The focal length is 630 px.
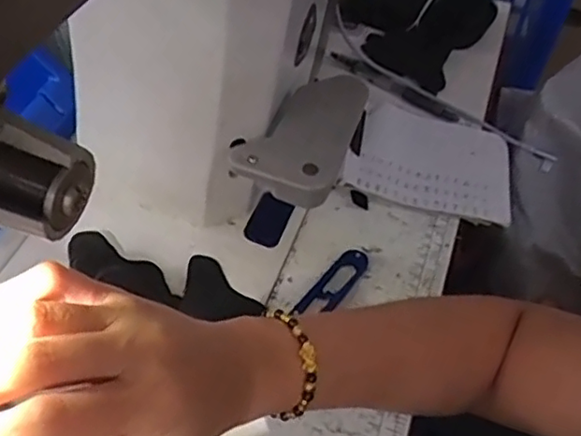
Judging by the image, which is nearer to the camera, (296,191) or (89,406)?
(89,406)

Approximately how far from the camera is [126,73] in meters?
0.392

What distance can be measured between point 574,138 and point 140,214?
43.2cm

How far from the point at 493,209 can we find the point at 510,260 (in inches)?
4.89

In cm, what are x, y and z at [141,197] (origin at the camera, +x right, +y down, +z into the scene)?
(-11.4, -1.5, 47.9)

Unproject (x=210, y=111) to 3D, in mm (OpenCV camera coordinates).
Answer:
(-51, -68, 400)

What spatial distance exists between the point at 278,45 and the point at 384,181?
0.177 meters

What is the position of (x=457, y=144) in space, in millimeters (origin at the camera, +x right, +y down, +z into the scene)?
(144, -63, 548)

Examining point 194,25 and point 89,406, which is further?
point 194,25

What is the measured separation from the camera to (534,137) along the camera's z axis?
2.143 feet

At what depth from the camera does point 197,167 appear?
43.7 centimetres

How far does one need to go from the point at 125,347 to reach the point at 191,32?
20.6cm

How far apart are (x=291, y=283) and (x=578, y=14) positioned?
1.638 metres

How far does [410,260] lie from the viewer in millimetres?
481

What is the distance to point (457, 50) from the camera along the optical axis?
63.0 centimetres

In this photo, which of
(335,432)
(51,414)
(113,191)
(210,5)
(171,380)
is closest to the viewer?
(51,414)

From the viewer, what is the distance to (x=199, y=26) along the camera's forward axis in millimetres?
350

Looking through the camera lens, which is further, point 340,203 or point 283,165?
point 340,203

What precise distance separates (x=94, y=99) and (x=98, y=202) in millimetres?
90

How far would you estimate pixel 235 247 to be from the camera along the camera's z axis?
47.6 cm

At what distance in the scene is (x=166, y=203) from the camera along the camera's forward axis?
1.553ft

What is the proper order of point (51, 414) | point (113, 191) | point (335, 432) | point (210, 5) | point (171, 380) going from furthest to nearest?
point (113, 191) → point (335, 432) → point (210, 5) → point (171, 380) → point (51, 414)

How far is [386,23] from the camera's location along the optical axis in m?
0.691
